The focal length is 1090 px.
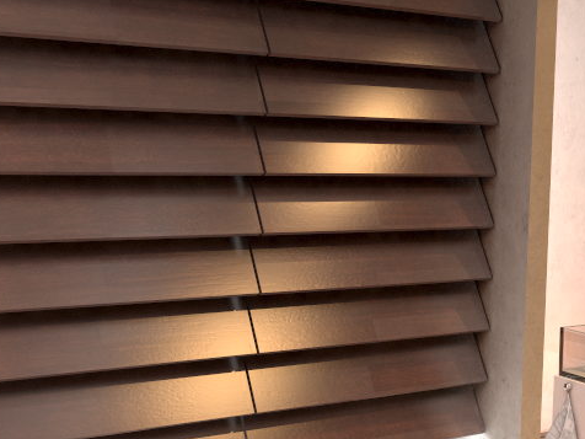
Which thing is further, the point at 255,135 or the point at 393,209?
the point at 393,209

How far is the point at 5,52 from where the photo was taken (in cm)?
306

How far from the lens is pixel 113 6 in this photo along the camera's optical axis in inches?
126

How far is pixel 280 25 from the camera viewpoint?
3.49 metres

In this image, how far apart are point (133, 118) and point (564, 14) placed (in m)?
2.16

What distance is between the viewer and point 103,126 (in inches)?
127

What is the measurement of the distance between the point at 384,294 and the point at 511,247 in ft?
1.64

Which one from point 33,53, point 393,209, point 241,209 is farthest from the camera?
point 393,209

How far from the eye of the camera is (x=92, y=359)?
3.23 meters

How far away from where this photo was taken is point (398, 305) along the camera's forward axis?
12.6 feet

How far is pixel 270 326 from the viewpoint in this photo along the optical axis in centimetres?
356

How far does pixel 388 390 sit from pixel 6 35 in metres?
1.75

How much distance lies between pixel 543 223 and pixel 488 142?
0.37 meters

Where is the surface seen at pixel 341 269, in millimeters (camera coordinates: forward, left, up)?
(3675, -164, -167)

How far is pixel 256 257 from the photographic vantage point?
3531 mm

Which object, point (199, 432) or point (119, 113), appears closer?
point (119, 113)

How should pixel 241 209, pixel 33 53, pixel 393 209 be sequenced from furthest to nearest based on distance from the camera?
pixel 393 209
pixel 241 209
pixel 33 53

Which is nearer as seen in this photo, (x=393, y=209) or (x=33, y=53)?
(x=33, y=53)

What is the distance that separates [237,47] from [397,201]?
84 centimetres

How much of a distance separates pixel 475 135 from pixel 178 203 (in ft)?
4.03

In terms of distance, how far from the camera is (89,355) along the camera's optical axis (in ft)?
10.6

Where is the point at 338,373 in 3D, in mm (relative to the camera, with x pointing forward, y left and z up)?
(3731, -157, -515)

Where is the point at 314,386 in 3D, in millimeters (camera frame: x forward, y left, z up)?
(3661, -73, -549)
